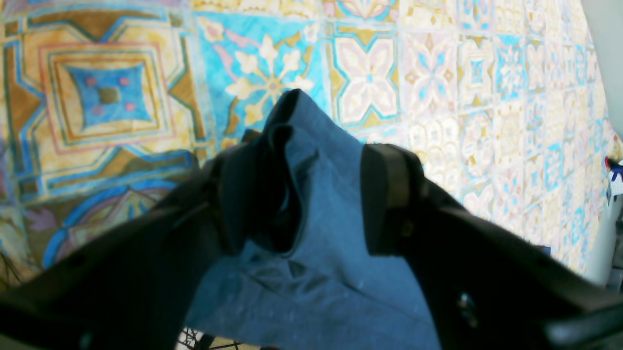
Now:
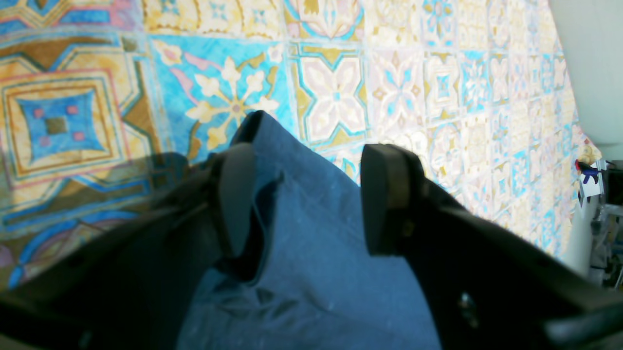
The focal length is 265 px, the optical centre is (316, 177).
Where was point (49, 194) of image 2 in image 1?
[101, 160]
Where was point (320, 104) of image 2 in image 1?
[353, 86]
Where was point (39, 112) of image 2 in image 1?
[92, 81]
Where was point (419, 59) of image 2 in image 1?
[453, 42]
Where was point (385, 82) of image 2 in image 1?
[418, 66]
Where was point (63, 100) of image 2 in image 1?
[115, 72]
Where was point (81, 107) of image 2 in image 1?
[132, 79]
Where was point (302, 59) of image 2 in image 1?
[336, 39]
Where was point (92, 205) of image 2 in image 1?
[140, 174]
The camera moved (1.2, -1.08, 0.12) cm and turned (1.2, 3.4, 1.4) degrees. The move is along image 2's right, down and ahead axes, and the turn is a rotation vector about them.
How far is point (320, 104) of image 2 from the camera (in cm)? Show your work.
In image 1: (353, 86)
Lens distortion: small
With the camera's turn undone = (353, 86) rotated by (-1.2, -3.4, -1.4) degrees = (335, 92)
Shift in x = 335 - 320 = 15 px
Pixels from centre = 335 - 316 = 19 px
Depth = (focal length × move right - pixels from centre × move ahead) / shift = (265 × 1.2 - 19 × 0.12) / 15 = (318 - 2.28) / 15 = 315.72 / 15 = 21.0 cm
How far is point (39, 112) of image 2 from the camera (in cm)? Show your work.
In image 1: (92, 81)
Lens distortion: too large to triangulate
Estimated depth ≈ 12.3 cm
